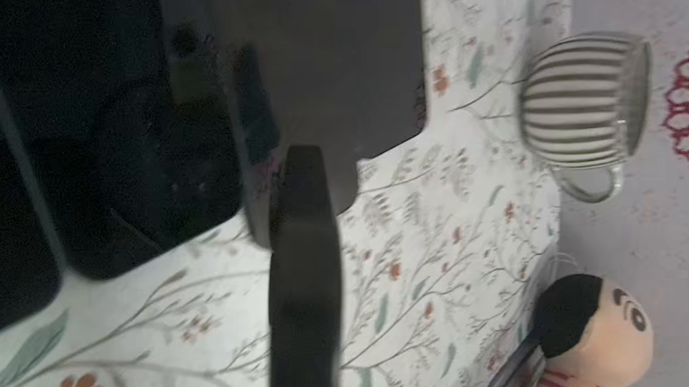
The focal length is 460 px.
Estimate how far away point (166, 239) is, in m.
0.160
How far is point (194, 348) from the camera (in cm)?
18.4
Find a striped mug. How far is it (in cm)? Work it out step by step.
Pixel: (584, 97)
Endpoints: (567, 192), (596, 32)
Size in the image = √((596 − 567)² + (192 − 32)²) = 163 px
True size ≈ 12.7 cm
Depth = focal length × true size ÷ size in the image = 460 × 12.7 ÷ 163 = 35.8 cm
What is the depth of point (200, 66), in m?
0.159
